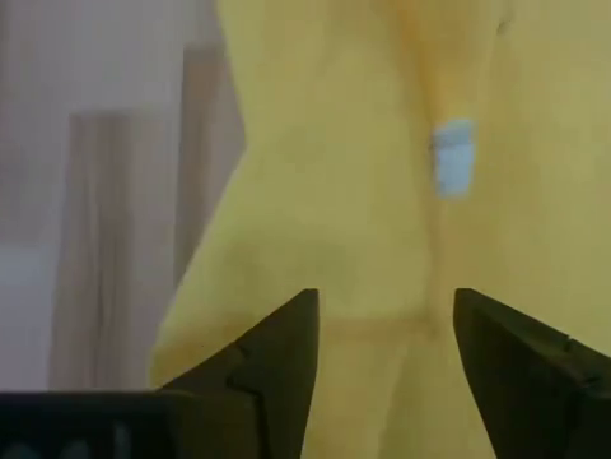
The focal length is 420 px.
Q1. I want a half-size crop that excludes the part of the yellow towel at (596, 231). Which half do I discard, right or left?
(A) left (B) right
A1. B

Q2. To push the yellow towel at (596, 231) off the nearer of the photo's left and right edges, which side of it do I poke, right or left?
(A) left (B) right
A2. A

